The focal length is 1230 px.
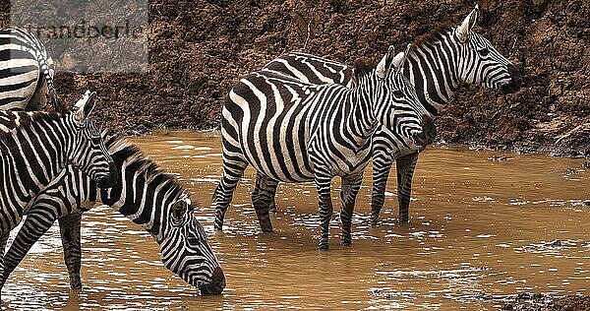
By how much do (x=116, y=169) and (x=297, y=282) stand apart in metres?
2.07

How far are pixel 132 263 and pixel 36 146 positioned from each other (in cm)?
248

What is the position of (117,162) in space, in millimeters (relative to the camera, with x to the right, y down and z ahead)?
(-1435, 60, 9906)

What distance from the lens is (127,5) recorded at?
971 inches

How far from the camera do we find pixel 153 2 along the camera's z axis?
78.4 ft

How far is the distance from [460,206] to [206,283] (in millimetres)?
5159

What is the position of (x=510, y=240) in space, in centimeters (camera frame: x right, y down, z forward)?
(218, 86, 1238)

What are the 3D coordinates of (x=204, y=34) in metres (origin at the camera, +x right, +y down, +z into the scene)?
(-1.71, -2.26, 23.00)

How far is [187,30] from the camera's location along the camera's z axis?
23094 millimetres

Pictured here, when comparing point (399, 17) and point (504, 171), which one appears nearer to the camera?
point (504, 171)

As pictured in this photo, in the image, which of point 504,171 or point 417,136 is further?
point 504,171

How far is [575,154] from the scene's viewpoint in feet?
58.6

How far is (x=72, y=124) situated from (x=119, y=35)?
50.0 feet

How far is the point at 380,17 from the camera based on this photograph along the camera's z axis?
69.5 feet

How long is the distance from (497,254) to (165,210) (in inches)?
140

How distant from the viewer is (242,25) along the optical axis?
23.1m

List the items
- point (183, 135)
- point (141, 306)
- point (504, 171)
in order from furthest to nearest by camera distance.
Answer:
point (183, 135)
point (504, 171)
point (141, 306)

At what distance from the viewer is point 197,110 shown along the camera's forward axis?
21.3 m

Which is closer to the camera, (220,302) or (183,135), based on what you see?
(220,302)

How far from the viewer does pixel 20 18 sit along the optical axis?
24766 millimetres

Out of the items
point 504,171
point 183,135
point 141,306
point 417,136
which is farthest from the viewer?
point 183,135

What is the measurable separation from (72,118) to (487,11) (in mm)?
12826

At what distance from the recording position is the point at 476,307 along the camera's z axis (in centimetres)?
971
